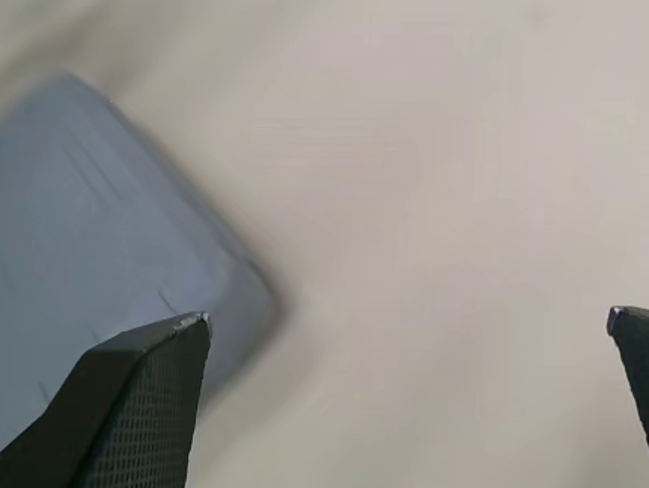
I need the actual distance from the spot at pixel [110, 282] to the spot at pixel [145, 235], not the on-screen one. Give it in inches.
=> 0.9 inches.
dist the spot at pixel [118, 353] to the spot at pixel [131, 205]? Give it in inches.
=> 6.8 inches.
Could you estimate how far the spot at pixel [309, 323] is from the camera? Give it in inches.
=> 8.9 inches.
Depth to the spot at pixel [131, 205], please. Give it in inches.
=> 9.3 inches.
Could you estimate how far the spot at pixel [73, 199] is from the camera? Give it in inches.
=> 10.1 inches.
